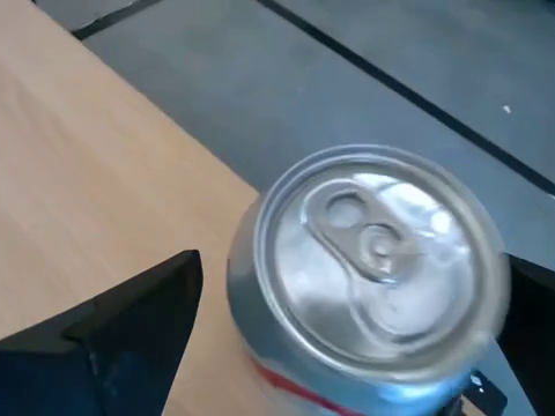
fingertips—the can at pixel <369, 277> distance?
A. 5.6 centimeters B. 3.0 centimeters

B

